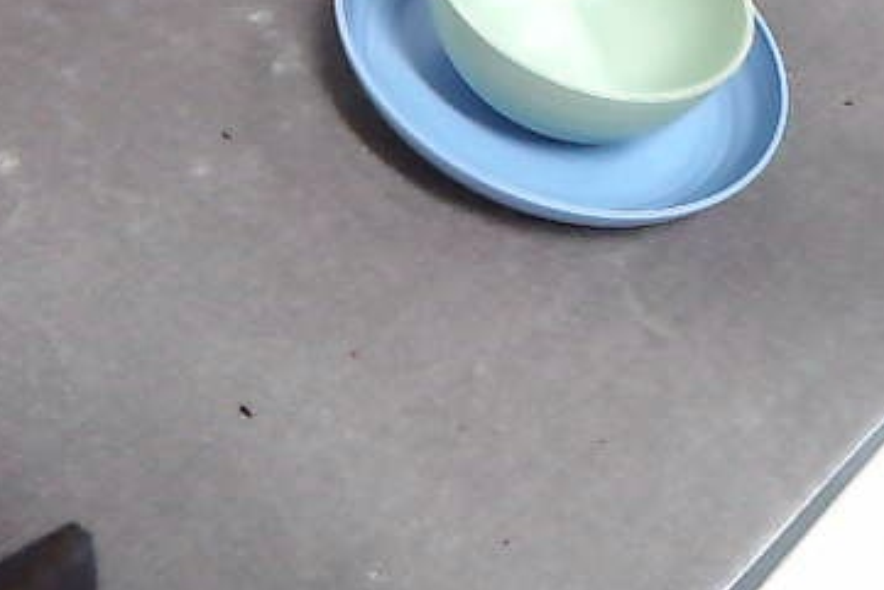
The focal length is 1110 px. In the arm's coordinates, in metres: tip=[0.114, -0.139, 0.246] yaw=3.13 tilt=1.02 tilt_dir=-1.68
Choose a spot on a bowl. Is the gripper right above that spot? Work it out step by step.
Bowl: at (593, 11)
Where the gripper would land: below the image
Gap right in the image ≈ 0.072 m
Gap up in the image ≈ 0.362 m
Image right, in the arm's axes = (cos(yaw), sin(yaw)) = (cos(3.13), sin(3.13)) = (-1.000, 0.012)
Image up, in the arm's axes = (-sin(yaw), cos(yaw)) = (-0.012, -1.000)
Move = gap right · image right + gap up · image up = 0.072 · (-1.000, 0.012) + 0.362 · (-0.012, -1.000) = (-0.076, -0.361) m
Goal = tip + move = (0.114, -0.139) + (-0.076, -0.361) = (0.038, -0.500) m
Length of the move = √((-0.076)² + (-0.361)²) = 0.369 m
Lined up (within 0.02 m)? 0.369 ≥ 0.02, so no
